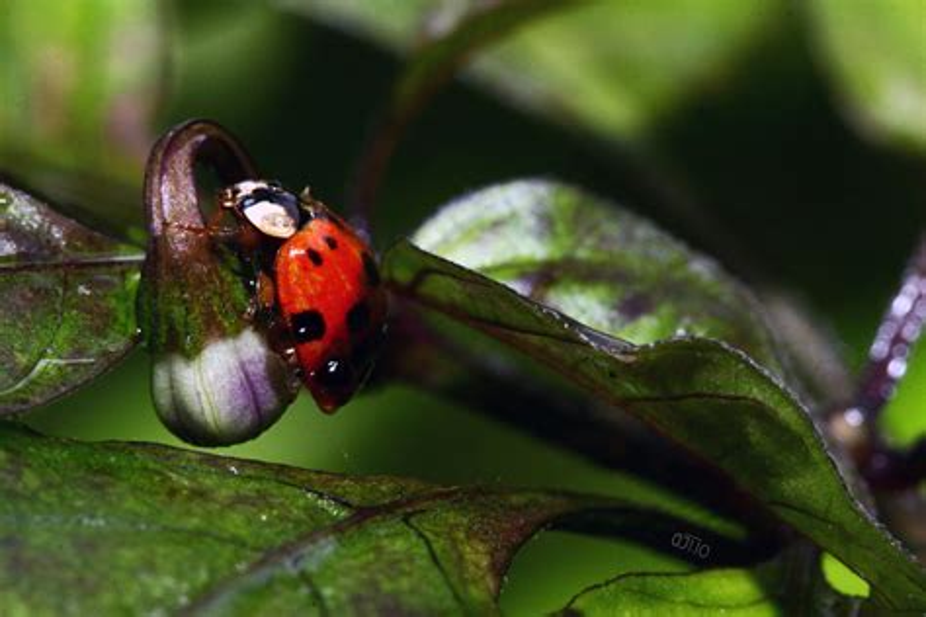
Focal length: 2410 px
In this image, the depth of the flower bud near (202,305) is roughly 67 mm.
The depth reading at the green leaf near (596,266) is 77 mm.
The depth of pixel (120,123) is 98 mm.
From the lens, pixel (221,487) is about 65 mm away.
